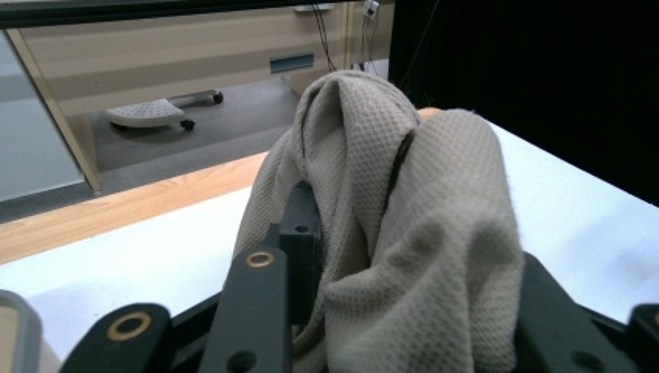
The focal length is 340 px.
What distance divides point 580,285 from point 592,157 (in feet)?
3.205

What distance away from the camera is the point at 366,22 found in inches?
61.24

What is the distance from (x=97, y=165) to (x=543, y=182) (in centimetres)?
170.4

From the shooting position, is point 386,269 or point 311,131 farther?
point 311,131

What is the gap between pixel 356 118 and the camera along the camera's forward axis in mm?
79

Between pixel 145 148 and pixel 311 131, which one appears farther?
pixel 145 148

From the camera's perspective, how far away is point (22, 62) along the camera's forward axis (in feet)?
3.371

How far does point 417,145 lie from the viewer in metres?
0.071

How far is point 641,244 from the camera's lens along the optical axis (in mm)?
365

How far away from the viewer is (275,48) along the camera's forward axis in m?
1.453

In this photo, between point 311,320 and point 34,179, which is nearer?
point 311,320

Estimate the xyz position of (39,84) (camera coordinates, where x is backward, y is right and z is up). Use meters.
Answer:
(-1.079, -0.936, 0.329)

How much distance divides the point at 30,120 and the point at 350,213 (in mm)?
1447

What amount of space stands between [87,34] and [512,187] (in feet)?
4.306

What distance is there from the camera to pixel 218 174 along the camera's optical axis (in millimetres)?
474

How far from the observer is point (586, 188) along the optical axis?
0.441 metres

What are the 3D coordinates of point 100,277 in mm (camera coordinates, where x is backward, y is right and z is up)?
(-313, -214, -85)

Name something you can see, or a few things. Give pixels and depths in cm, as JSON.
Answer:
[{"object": "cloth", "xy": [404, 218], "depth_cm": 6.5}]
